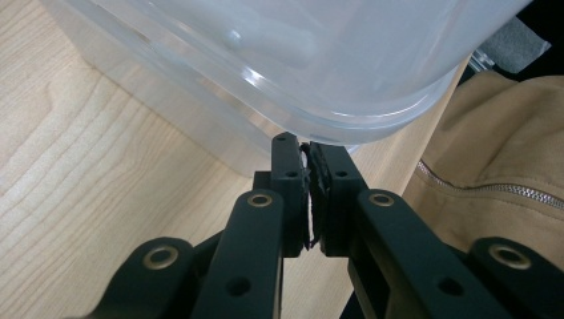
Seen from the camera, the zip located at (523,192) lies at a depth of 225 mm.
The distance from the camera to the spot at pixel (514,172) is 240 mm.
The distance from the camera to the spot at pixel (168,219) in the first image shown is 194 mm.
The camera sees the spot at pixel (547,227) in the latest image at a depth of 212 mm.
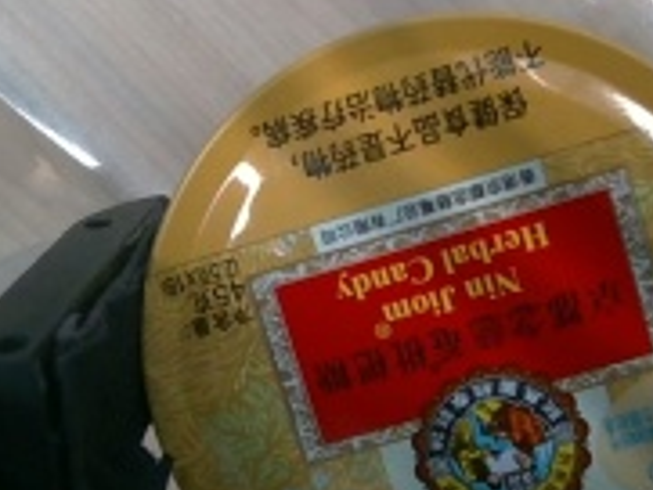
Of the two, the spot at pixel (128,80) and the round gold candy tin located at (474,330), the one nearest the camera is the round gold candy tin located at (474,330).
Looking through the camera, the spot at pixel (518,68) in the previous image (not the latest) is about 1289 mm away.
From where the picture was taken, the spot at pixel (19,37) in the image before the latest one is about 188 mm away.
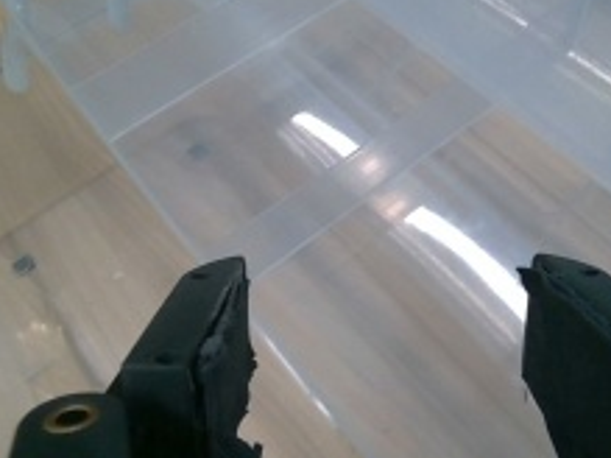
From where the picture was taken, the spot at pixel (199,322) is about 80 mm away.
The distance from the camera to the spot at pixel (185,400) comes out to 70 mm.
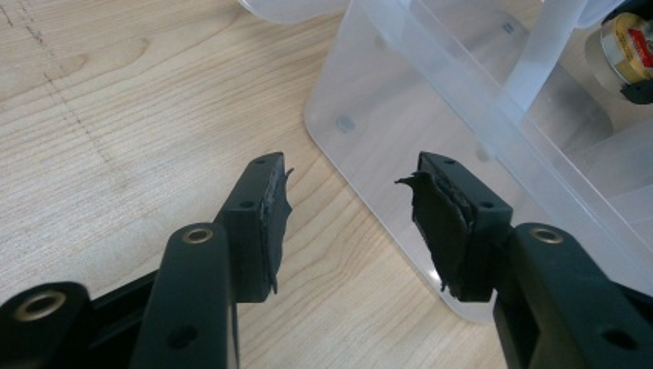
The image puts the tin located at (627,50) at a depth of 261 mm.
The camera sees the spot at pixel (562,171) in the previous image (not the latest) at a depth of 328 mm.
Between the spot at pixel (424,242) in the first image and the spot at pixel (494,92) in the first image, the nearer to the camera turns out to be the spot at pixel (424,242) in the first image.
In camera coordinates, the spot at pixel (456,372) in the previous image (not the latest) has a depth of 284 mm.
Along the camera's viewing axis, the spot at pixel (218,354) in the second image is 79 mm out.
